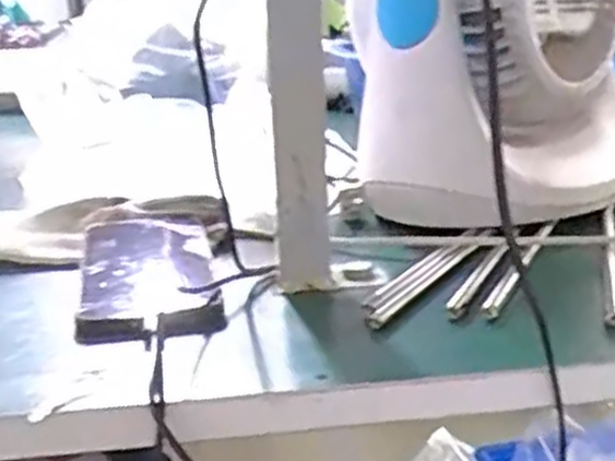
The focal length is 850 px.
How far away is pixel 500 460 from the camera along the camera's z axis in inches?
35.93

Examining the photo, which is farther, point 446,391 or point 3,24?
point 3,24

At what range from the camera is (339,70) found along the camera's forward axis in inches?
44.72

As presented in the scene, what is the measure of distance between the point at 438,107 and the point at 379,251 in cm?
10.0

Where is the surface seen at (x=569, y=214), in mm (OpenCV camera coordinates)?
(178, -11, 572)

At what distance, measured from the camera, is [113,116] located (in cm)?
98.2

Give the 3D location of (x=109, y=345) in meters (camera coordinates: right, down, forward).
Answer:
(-0.097, 0.056, 0.420)

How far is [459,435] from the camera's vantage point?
138.4cm

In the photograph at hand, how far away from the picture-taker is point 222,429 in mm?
364

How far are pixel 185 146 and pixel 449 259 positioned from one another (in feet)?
1.871

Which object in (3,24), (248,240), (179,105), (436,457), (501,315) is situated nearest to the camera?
(501,315)

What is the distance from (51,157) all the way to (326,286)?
2.090 feet

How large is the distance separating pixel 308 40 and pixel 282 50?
21 millimetres

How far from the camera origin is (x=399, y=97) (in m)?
0.559

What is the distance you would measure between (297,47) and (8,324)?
0.212 metres

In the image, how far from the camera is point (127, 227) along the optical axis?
0.570 m

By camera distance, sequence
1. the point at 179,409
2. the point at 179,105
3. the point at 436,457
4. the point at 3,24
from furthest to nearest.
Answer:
the point at 3,24 → the point at 436,457 → the point at 179,105 → the point at 179,409

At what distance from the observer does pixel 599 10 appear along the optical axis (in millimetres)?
621

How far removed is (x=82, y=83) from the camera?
0.922m

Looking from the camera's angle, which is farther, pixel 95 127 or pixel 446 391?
pixel 95 127

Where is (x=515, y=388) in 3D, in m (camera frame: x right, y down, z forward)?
(0.093, 0.071, 0.380)
